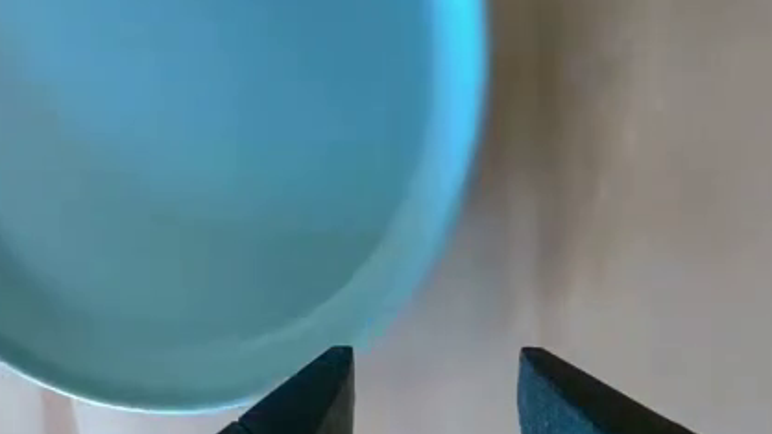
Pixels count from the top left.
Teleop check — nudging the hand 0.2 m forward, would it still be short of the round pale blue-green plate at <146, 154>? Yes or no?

No.

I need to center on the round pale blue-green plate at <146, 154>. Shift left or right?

Left.

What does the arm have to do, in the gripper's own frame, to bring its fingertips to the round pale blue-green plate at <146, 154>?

Left: 0.078 m / up: 0.029 m / forward: 0.071 m.

